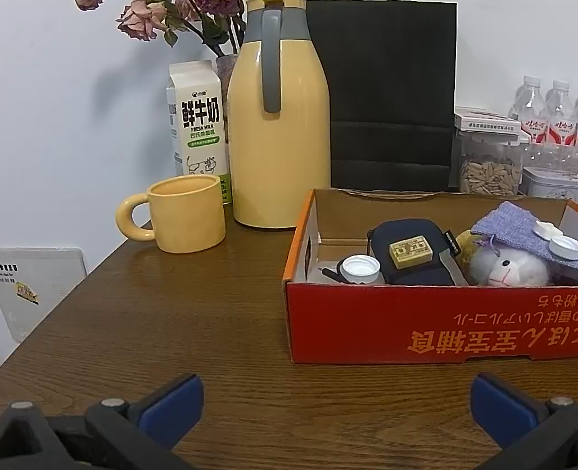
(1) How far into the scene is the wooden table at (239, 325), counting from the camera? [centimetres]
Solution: 36.1 centimetres
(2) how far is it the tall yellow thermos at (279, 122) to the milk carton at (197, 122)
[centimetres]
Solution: 16.9 centimetres
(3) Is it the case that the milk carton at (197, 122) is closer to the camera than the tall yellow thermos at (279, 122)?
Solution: no
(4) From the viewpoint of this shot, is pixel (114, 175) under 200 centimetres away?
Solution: yes
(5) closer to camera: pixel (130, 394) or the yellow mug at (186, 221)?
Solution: pixel (130, 394)
